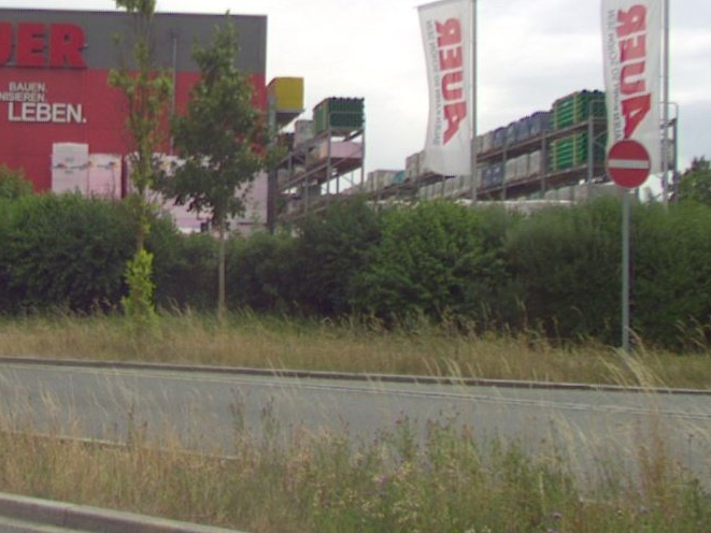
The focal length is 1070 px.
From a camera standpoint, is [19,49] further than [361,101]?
Yes

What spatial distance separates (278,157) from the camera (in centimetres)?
2267

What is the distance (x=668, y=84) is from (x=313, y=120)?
45.2 ft

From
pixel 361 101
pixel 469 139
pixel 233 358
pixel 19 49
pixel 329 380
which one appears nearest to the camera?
pixel 329 380

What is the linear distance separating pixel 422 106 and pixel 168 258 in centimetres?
680

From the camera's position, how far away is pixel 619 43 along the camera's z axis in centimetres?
2474

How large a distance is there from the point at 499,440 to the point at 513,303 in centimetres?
1085

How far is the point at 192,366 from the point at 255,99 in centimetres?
1081

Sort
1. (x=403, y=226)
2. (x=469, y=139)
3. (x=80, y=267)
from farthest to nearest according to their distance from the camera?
(x=469, y=139) → (x=80, y=267) → (x=403, y=226)

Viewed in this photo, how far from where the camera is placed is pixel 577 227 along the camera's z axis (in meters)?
20.3

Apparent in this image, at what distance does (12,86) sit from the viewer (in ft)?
133

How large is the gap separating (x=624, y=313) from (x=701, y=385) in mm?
6707

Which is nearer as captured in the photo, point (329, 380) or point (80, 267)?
point (329, 380)

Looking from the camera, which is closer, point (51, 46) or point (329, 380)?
point (329, 380)

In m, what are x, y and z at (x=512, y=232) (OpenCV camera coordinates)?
(2.82, -0.63, 21.73)

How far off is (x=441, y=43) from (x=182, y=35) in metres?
19.2

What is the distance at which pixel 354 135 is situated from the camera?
113 feet

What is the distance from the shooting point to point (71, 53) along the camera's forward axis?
41.0 meters

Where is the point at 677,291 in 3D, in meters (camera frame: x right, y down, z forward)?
(5.10, 0.40, 19.77)

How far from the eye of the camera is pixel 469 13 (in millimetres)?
25172

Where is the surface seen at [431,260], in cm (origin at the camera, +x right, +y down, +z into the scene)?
(130, -12, 2058)

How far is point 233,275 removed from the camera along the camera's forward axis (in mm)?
24937

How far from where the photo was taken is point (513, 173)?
37658 millimetres
